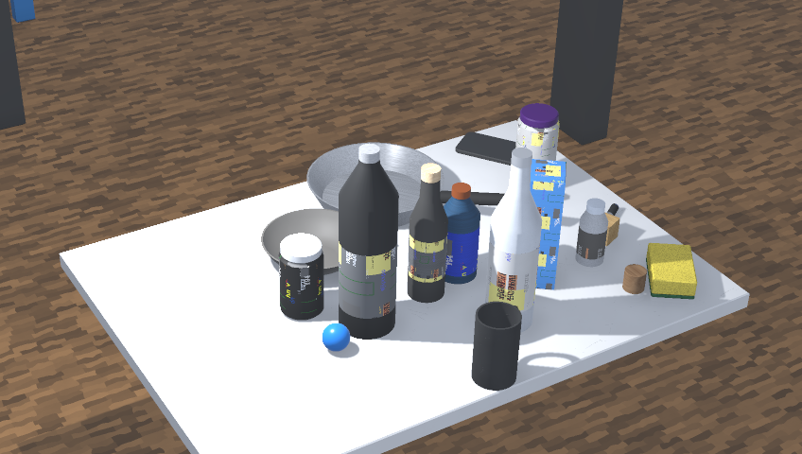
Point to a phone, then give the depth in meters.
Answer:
(486,148), 2.599 meters

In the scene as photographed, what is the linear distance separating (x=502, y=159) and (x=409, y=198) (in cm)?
21.8

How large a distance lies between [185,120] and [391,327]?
6.351 ft

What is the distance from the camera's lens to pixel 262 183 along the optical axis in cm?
366.0

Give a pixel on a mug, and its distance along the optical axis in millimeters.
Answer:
(496,345), 1990 millimeters

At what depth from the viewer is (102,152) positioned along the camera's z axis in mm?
3771

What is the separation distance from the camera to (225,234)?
235.5 centimetres

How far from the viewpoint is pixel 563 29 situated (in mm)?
3788

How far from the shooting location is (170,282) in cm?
223.7

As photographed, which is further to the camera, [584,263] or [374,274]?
[584,263]

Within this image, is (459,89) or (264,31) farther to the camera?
(264,31)

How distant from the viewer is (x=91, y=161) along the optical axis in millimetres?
3733

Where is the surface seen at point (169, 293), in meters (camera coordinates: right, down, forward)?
(-0.366, 0.106, 2.212)

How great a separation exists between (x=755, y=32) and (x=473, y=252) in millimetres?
2574

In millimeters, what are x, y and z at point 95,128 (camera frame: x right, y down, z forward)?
(-850, -275, 3880)

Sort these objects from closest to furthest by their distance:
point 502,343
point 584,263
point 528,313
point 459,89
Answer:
point 502,343 < point 528,313 < point 584,263 < point 459,89

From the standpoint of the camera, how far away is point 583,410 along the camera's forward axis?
2944 mm

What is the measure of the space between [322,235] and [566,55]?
1.649 metres

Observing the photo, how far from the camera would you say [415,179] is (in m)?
2.507
